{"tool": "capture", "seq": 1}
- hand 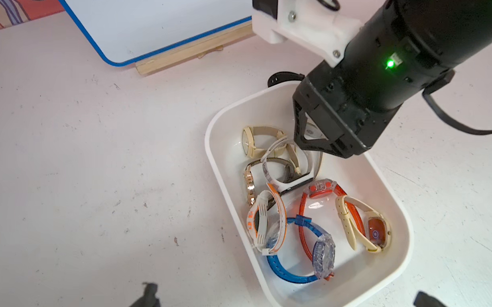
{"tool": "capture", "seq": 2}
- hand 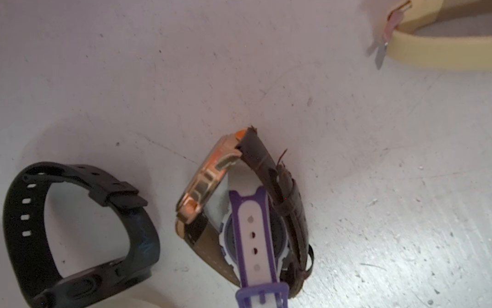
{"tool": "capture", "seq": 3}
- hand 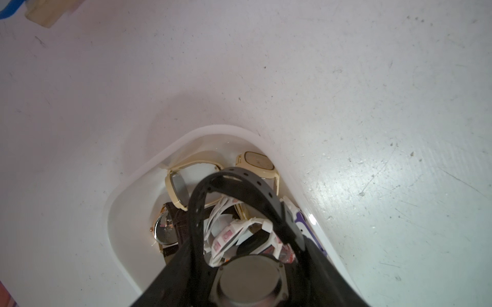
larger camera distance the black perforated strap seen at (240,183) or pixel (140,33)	pixel (140,33)
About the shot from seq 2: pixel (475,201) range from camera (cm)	13
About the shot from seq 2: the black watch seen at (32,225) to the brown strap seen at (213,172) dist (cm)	10
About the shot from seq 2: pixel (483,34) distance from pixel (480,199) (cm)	7
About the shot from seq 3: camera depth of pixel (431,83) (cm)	15
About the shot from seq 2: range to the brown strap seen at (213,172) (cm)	12
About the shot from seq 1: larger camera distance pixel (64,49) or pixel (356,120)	pixel (64,49)
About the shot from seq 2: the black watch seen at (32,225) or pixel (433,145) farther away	black watch seen at (32,225)
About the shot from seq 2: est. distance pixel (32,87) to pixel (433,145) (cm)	19
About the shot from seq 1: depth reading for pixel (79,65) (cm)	48
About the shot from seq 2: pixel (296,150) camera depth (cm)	14
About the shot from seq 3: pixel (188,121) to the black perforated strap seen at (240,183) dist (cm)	12
